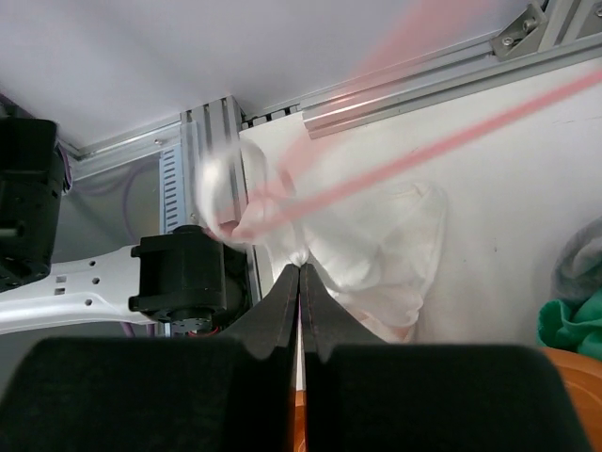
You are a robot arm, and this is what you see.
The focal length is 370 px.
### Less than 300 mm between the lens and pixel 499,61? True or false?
False.

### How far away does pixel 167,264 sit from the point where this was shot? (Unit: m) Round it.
0.32

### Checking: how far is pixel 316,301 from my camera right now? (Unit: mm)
101

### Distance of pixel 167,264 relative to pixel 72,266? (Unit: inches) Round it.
3

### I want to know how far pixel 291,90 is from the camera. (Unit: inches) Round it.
22

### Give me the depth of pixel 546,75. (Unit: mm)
443

